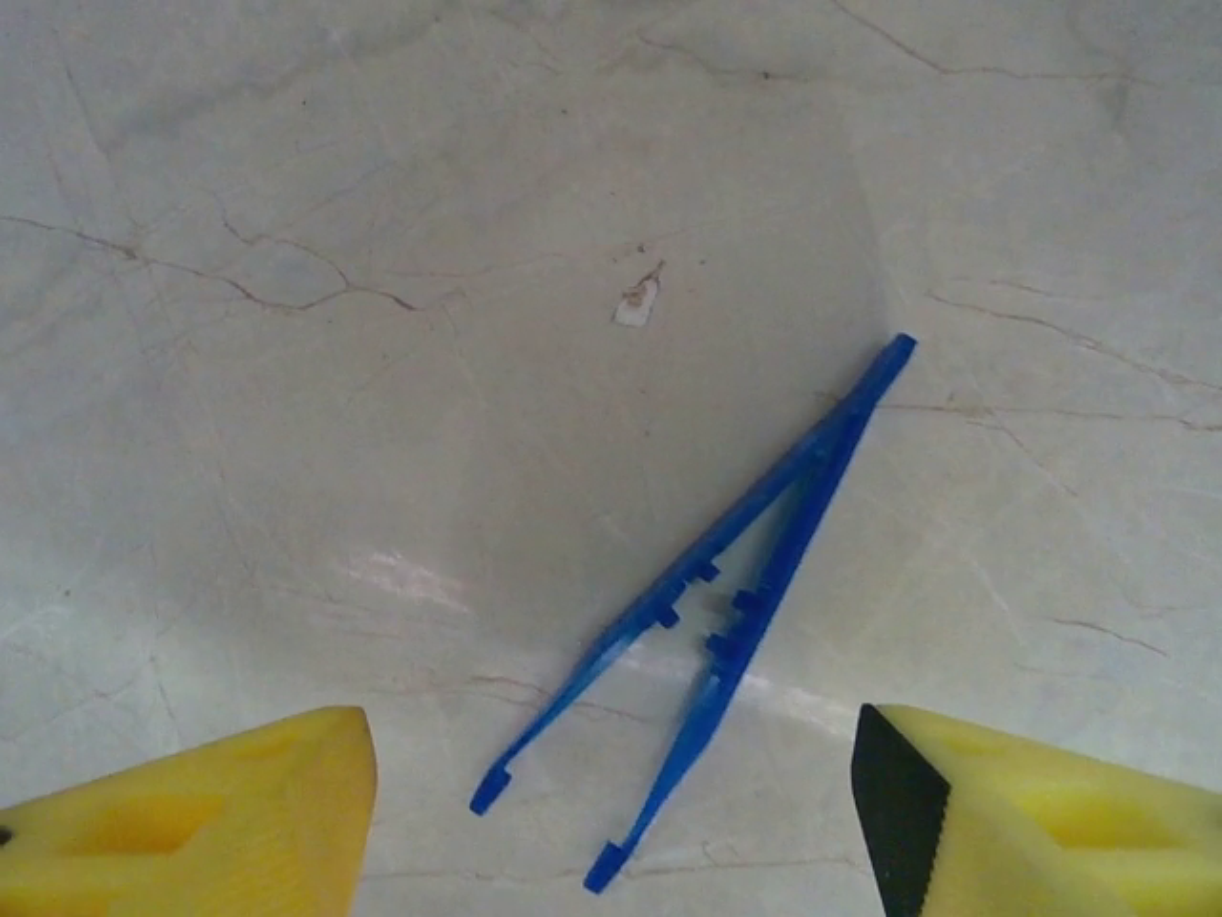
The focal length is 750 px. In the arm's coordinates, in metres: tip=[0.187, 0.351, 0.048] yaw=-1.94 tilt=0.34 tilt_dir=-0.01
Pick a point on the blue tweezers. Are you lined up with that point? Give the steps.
Blue tweezers: pixel (812, 467)
Spot straight below the gripper: (638, 641)
Error right in the picture ≈ 0.028 m
Error up in the picture ≈ 0.030 m
Picture right, in the arm's axes = (cos(yaw), sin(yaw)) = (cos(-1.94), sin(-1.94)) = (-0.361, -0.933)
Picture up, in the arm's axes = (-sin(yaw), cos(yaw)) = (0.933, -0.361)
Move = error right · picture right + error up · picture up = 0.028 · (-0.361, -0.933) + 0.030 · (0.933, -0.361) = (0.018, -0.037) m
Target = tip + move = (0.187, 0.351) + (0.018, -0.037) = (0.205, 0.314) m
Length of the move = √(0.018² + (-0.037)²) = 0.041 m
Lined up (within 0.02 m)? 0.041 ≥ 0.02, so no
